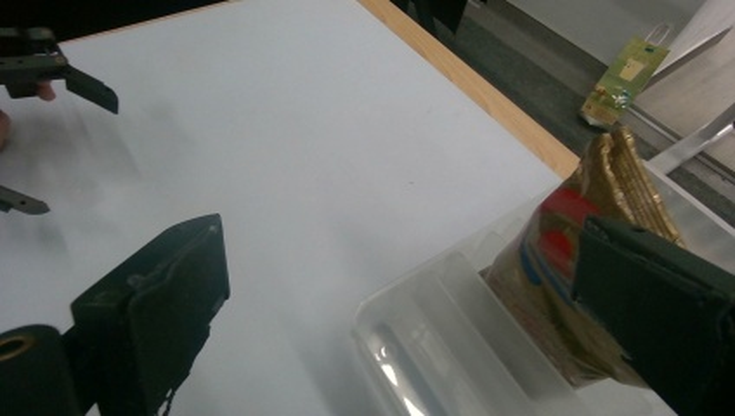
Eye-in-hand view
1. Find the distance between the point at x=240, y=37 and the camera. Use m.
0.445m
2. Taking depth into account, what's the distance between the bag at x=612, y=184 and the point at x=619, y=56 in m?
1.440m
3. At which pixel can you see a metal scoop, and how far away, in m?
Not in this picture
